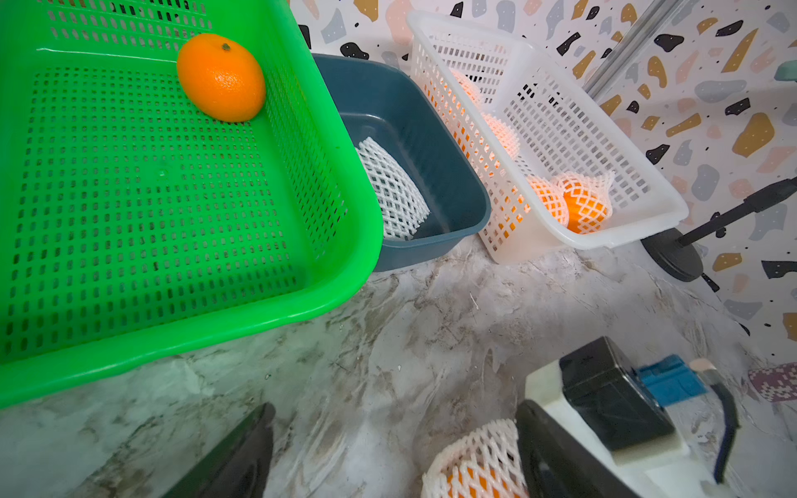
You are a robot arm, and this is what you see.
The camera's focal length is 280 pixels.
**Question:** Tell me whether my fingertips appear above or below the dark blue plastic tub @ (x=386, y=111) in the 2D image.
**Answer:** In the 2D image, the fingertips are below the dark blue plastic tub @ (x=386, y=111).

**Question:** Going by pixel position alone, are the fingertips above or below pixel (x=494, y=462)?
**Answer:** The fingertips appear above pixel (x=494, y=462) in the picture.

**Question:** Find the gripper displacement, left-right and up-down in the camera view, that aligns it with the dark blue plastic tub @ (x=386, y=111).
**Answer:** For the TCP to aim directly at the dark blue plastic tub, the required in-plane correction is 10 mm to the left and 84 mm up.

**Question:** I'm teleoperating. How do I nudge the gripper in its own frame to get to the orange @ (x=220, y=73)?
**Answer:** The displacement from the fingertips to the orange @ (x=220, y=73) in the end-effector frame is 159 mm to the left, 114 mm up and 238 mm forward.

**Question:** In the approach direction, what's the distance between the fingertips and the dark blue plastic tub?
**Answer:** Ignoring sideways offset, the dark blue plastic tub is ahead of the fingertips along the tool axis by 351 mm.

